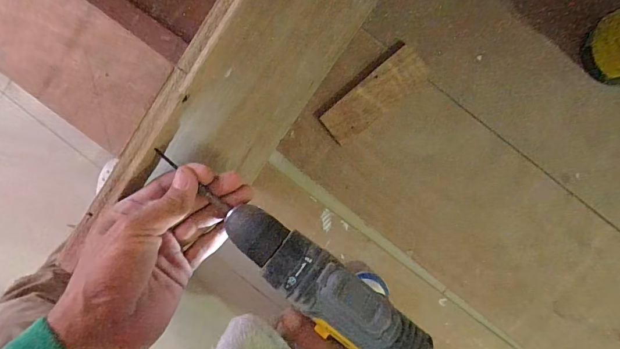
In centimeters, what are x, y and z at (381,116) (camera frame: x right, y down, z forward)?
(17.0, -13.7, 89.1)

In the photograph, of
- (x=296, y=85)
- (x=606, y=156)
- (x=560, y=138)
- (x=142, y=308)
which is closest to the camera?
(x=142, y=308)

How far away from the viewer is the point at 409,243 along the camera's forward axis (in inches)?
35.98

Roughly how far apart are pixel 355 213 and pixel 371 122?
0.733 ft

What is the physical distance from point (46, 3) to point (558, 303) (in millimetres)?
1101

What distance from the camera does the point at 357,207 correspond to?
0.924 metres

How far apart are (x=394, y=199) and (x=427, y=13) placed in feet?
1.410

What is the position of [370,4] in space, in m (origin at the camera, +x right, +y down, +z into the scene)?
(0.134, -0.374, 0.829)

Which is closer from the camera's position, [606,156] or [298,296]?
[298,296]

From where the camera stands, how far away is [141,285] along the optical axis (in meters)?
0.268

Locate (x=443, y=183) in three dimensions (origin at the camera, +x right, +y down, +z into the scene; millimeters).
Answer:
(321, 22, 905)

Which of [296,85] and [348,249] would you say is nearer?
[296,85]

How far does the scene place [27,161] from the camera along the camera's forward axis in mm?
1031

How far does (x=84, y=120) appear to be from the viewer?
1.014 feet

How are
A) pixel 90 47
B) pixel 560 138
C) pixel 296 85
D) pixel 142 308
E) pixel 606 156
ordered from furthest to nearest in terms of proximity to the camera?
1. pixel 560 138
2. pixel 606 156
3. pixel 296 85
4. pixel 90 47
5. pixel 142 308

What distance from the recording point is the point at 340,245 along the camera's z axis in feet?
3.042

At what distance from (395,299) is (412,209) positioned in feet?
0.745

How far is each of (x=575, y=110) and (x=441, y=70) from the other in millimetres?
349

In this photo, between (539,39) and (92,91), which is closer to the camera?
(92,91)

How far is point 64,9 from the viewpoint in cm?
30.1

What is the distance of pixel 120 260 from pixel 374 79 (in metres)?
0.743

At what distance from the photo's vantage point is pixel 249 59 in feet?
1.246

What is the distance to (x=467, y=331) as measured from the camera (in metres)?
0.923
